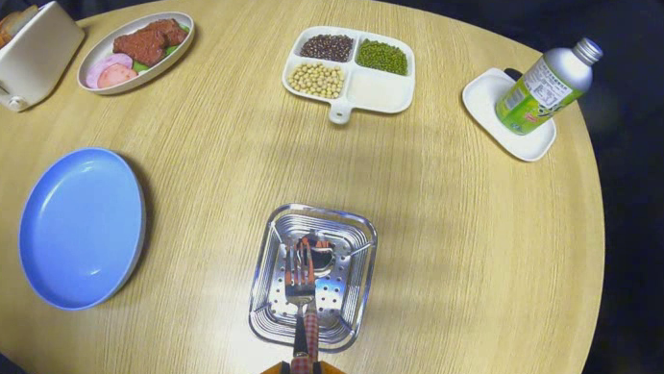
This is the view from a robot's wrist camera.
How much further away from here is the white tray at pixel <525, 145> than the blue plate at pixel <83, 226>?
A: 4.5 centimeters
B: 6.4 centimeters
B
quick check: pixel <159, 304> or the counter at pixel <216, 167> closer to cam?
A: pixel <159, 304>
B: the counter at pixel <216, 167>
A
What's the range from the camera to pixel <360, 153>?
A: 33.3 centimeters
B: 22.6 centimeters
A
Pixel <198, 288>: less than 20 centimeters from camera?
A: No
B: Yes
A
